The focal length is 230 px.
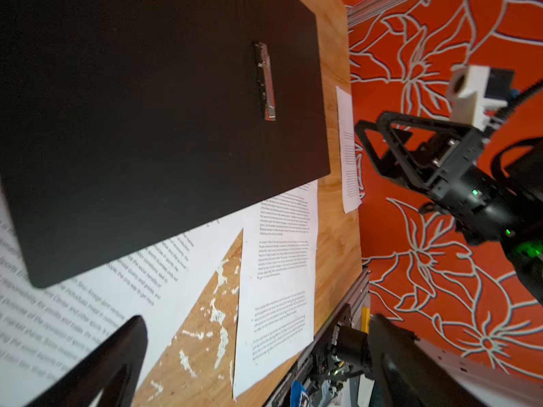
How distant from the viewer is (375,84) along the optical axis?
0.699 metres

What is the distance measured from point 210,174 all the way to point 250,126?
94 mm

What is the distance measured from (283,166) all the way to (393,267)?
569 mm

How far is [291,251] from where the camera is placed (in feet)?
1.251

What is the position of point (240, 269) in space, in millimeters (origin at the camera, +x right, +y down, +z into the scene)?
(-39, 76, 281)

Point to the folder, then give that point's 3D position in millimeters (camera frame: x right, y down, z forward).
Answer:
(136,123), at (-112, -62, 179)

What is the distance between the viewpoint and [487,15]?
550 millimetres

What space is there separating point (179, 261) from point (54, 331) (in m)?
0.093

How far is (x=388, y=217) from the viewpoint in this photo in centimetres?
72.7

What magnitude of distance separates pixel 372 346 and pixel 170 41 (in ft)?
0.857

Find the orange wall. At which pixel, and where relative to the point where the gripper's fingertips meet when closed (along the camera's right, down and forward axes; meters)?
[453,53], offset (0.460, -0.400, 0.496)

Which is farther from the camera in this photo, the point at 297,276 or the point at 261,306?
the point at 297,276

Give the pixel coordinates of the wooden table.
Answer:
[203, 338]

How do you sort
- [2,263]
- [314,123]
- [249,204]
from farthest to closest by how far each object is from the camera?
[314,123] > [249,204] > [2,263]

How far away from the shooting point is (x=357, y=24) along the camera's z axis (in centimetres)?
70.3

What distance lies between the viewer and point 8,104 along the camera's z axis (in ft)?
0.396

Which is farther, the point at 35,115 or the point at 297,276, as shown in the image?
the point at 297,276

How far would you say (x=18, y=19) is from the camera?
12.3cm

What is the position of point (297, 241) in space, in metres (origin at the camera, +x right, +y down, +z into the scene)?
(0.044, 0.060, 0.400)

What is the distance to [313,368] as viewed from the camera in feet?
1.455
